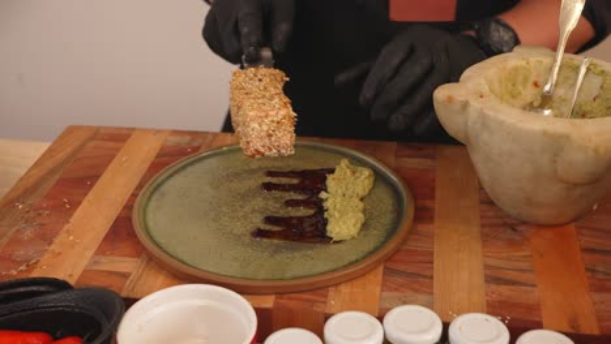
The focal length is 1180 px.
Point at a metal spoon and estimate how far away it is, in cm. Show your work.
Location: (579, 85)
Opposite edges: (568, 117), (586, 57)
Size in pixels = sqrt((586 - 568)^2 + (117 - 57)^2) = 63 px
Physical size: about 6.1 cm
Depth = focal length * physical size / size in pixels = 1180 * 6.1 / 63 = 114.3 cm
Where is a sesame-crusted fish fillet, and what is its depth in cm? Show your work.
Location: (261, 112)
Opposite edges: (251, 68), (273, 155)
Size in pixels = sqrt((273 - 251)^2 + (155 - 68)^2) = 90 px
Physical size: about 9.2 cm
Depth = focal length * physical size / size in pixels = 1180 * 9.2 / 90 = 120.6 cm
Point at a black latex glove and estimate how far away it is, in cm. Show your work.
Location: (415, 77)
Opposite edges: (376, 121), (454, 34)
Size in pixels = sqrt((454 - 376)^2 + (121 - 34)^2) = 117 px
Physical size: about 12.0 cm
Depth = focal length * physical size / size in pixels = 1180 * 12.0 / 117 = 121.0 cm
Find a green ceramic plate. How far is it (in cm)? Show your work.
Location: (238, 205)
Opposite edges: (133, 218), (410, 226)
Size in pixels = sqrt((410 - 133)^2 + (226 - 218)^2) = 277 px
Physical size: about 26.8 cm
Depth = focal length * physical size / size in pixels = 1180 * 26.8 / 277 = 114.2 cm
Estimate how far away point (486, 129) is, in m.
1.07
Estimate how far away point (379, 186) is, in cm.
120.1
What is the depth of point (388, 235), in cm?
112.2
